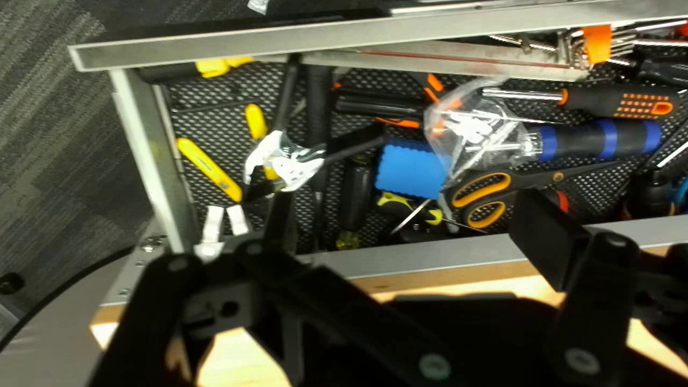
1. quick q: the blue block seen at (x=411, y=169) under 0.3 meters from the cam?
no
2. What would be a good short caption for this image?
Gripper above a cluttered tool drawer
3. Check which of the spot at (x=358, y=178) and the spot at (x=69, y=253) is farther from the camera. Answer in a sentence.
Between the spot at (x=358, y=178) and the spot at (x=69, y=253), the greater distance from the camera belongs to the spot at (x=69, y=253).
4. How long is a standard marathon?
A standard marathon is about 42.2 kilometres long.
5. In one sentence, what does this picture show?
It shows a robot gripper's view over an open drawer full of assorted hand tools.
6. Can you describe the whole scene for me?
An open metal-sided drawer lined with dark textured matting holds a jumble of hand tools and small items. Black gripper parts cover much of the lower part of the view, with light wood showing behind them. Dark grey carpet is visible on the left.
7. Of the two, the spot at (x=517, y=22) and the spot at (x=367, y=153), which one is farther back? Answer in a sentence.
Looking at the spot at (x=517, y=22) and the spot at (x=367, y=153), the one further back is the spot at (x=367, y=153).
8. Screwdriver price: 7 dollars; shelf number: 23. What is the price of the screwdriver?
The screwdriver costs 7 dollars.
